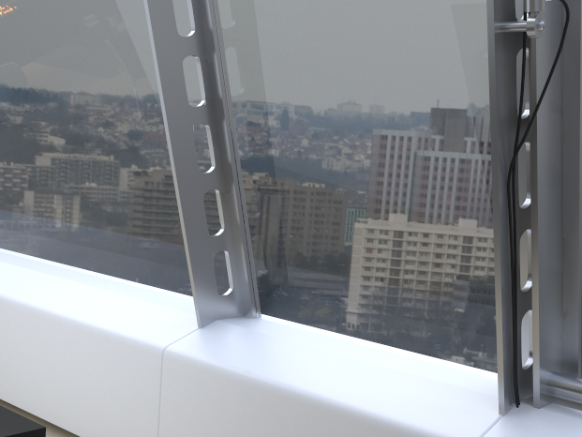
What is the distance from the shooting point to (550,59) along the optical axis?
255 centimetres

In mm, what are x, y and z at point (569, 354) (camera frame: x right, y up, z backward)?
(982, -481, -2903)

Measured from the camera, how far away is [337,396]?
3.08 m

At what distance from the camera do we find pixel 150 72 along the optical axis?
13.1 feet

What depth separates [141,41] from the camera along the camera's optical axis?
156 inches

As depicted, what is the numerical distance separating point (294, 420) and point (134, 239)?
1711mm

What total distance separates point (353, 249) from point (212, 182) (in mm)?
746

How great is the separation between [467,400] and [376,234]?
78 centimetres

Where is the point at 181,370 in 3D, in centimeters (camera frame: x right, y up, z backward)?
(-48, -66, -359)

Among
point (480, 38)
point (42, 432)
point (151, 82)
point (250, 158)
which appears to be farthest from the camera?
point (151, 82)

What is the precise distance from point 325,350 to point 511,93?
1386 mm

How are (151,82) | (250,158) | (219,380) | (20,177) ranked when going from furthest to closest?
(20,177)
(151,82)
(250,158)
(219,380)

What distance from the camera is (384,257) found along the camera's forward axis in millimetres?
3366

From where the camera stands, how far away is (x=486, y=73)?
284cm

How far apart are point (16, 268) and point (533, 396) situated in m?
3.29

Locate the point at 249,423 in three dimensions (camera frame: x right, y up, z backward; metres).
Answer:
(-0.17, -0.83, -3.32)

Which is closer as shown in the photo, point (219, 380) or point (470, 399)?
point (470, 399)

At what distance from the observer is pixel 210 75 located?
369 cm

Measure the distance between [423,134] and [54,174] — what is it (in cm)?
254

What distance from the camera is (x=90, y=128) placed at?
445cm

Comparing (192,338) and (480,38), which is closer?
(480,38)

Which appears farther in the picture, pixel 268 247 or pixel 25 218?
pixel 25 218

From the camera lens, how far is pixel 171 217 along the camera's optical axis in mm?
4211
